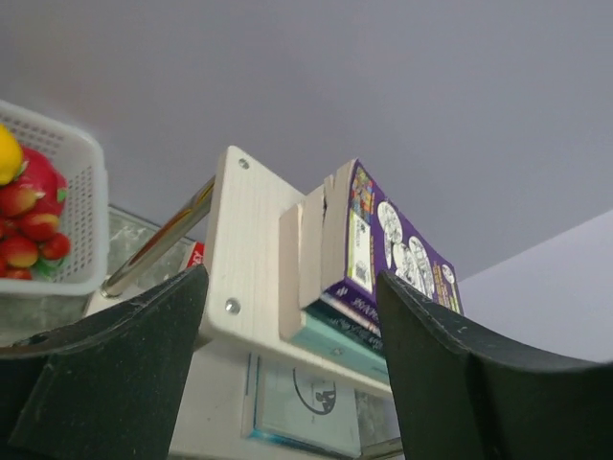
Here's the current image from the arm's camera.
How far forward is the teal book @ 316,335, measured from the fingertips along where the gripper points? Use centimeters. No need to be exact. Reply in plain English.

Approx. 4 centimeters.

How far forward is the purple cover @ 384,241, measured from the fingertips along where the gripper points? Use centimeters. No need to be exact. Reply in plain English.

Approx. 12 centimeters.

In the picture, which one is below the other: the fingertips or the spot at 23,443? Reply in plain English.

The spot at 23,443 appears below the fingertips in the picture.

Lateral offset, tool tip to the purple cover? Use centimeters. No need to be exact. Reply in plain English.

It comes to 7 centimeters to the right.

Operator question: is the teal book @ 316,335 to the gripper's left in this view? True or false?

false

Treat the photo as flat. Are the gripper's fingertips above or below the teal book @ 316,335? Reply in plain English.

In the photo, the gripper's fingertips are above the teal book @ 316,335.

